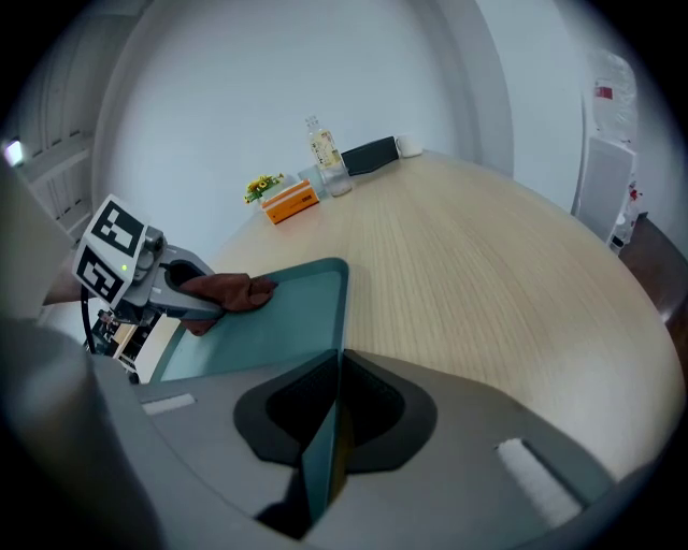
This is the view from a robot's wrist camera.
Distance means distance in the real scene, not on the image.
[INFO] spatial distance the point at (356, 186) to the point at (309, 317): 43.4 cm
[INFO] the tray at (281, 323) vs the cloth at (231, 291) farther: the cloth
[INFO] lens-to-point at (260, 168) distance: 76.3 cm
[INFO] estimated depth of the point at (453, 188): 23.7 cm
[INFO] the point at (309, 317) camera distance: 14.8 cm
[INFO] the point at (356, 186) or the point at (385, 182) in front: the point at (385, 182)
